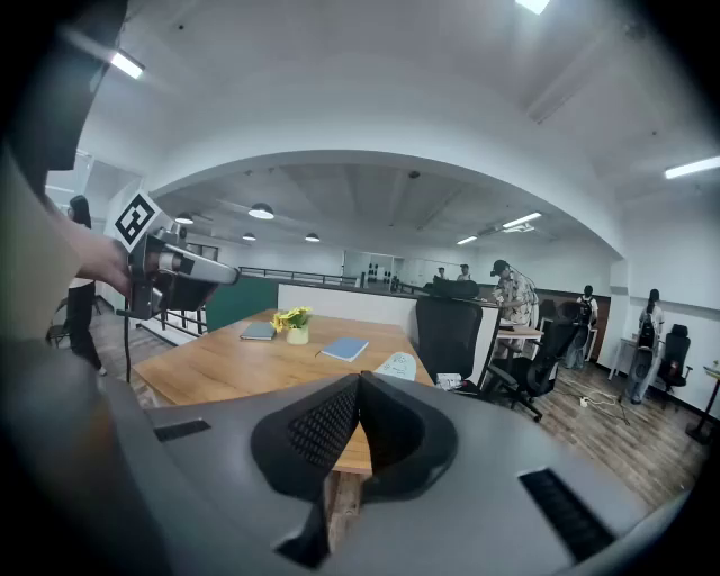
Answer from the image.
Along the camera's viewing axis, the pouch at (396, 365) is 1.8 ft out.
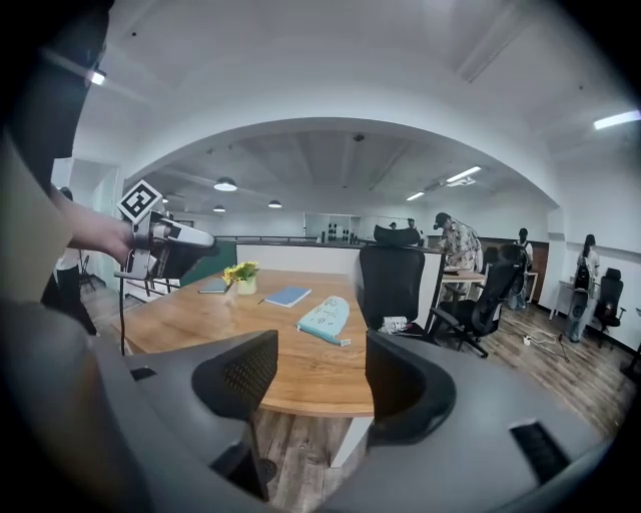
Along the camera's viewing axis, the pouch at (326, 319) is 1.6 ft out.
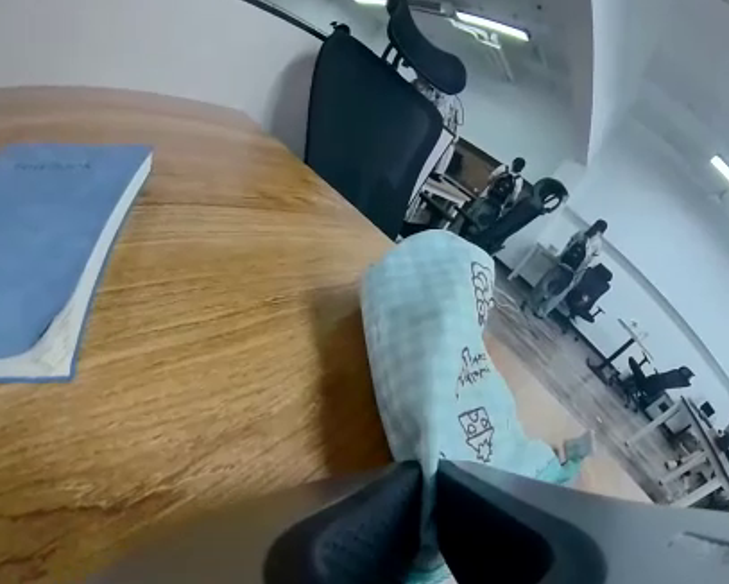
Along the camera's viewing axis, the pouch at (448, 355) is 0.4 ft out.
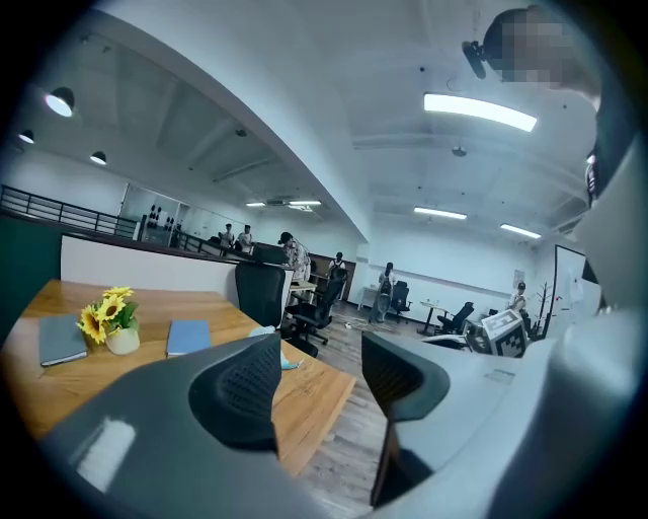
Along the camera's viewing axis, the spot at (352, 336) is 8.1 ft out.
